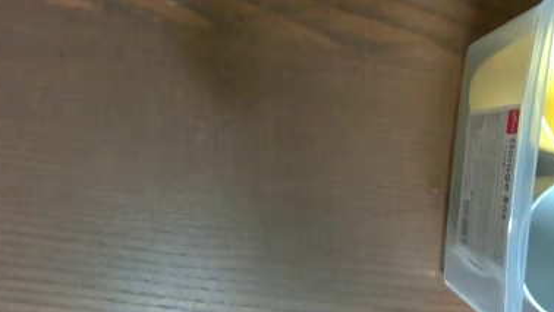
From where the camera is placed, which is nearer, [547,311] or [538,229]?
[547,311]

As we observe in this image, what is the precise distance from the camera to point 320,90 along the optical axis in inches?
11.46

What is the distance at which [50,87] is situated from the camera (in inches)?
10.84

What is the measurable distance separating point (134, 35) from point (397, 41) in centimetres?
15.3

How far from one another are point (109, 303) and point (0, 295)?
0.183 ft

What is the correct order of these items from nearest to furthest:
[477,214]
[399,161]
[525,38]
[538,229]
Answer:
[525,38] < [477,214] < [538,229] < [399,161]

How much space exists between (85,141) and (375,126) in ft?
0.55

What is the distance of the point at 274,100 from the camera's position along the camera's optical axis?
28.8 cm

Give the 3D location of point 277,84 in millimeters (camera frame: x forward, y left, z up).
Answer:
(288, -2, 42)

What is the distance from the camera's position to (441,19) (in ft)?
0.98

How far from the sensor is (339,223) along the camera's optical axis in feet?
0.97

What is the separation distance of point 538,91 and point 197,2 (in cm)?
18.7

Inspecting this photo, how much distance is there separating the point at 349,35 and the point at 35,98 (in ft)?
0.58

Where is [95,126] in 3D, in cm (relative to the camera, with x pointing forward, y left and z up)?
(27.8, 9.8, 1.5)

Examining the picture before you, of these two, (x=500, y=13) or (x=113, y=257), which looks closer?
(x=113, y=257)

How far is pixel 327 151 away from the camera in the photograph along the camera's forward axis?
0.959 feet

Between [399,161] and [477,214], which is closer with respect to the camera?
[477,214]

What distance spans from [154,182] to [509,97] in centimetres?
19.4

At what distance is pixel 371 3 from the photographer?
29.3 centimetres

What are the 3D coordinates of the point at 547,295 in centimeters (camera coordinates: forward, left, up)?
(22.6, -14.0, -7.2)

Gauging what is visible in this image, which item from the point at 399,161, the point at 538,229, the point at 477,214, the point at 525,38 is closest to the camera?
the point at 525,38

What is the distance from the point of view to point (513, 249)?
186 mm

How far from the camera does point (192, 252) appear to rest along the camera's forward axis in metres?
0.29
